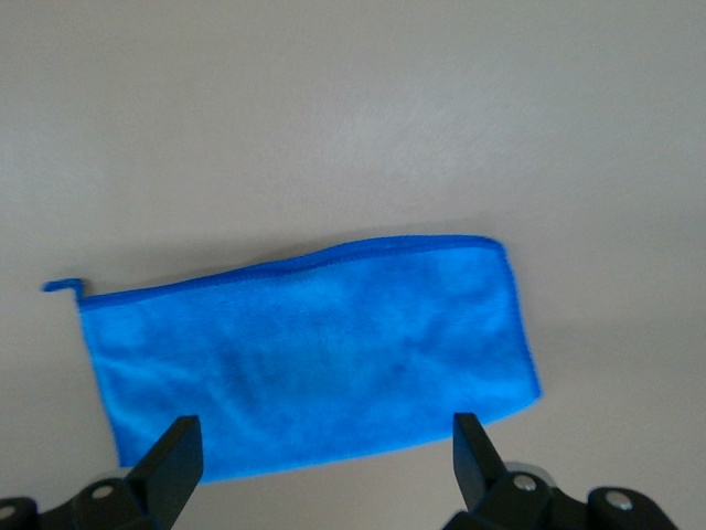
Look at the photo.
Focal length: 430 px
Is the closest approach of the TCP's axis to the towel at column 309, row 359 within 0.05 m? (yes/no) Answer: Yes.
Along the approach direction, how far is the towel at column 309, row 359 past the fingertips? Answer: 0.116 m.
